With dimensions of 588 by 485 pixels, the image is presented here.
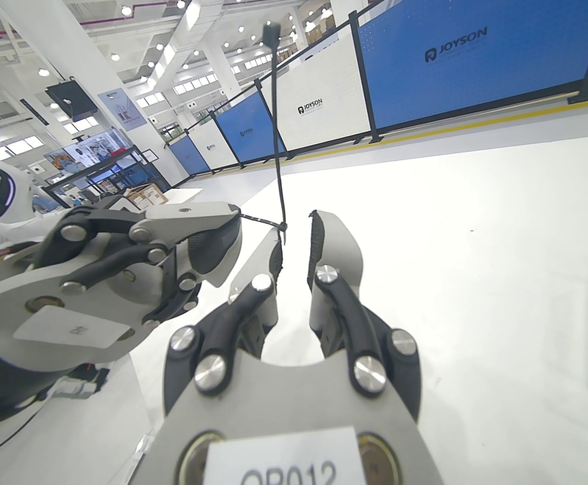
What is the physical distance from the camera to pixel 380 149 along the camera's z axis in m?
2.057

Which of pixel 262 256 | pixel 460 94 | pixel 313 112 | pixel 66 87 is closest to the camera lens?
pixel 262 256

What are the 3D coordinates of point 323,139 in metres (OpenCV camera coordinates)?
(0.346, -1.194, 2.686)

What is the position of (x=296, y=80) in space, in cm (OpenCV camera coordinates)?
(-1.4, -176.1, 239.9)

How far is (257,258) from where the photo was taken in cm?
10.0

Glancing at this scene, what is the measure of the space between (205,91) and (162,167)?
2.901 metres

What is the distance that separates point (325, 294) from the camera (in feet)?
0.265

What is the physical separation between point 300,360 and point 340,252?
0.539ft

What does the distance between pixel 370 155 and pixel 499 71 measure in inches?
39.80

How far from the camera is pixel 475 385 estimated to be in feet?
0.486

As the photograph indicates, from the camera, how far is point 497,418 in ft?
0.435

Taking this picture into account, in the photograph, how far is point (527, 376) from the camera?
0.142 meters

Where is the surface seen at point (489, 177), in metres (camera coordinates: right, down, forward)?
(0.282, -0.079, 0.305)

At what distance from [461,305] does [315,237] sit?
17.7 centimetres

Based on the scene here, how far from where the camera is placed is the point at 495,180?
0.296m

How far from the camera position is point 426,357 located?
0.565 feet

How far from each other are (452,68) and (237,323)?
2.389 meters

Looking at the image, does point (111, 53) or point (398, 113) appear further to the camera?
point (111, 53)

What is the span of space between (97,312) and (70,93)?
186.46 inches

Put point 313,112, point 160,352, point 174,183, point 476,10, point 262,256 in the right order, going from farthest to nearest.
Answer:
point 174,183
point 313,112
point 476,10
point 160,352
point 262,256

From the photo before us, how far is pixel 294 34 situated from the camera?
18.625 feet

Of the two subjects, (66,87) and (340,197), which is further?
(66,87)

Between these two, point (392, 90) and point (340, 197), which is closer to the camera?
point (340, 197)
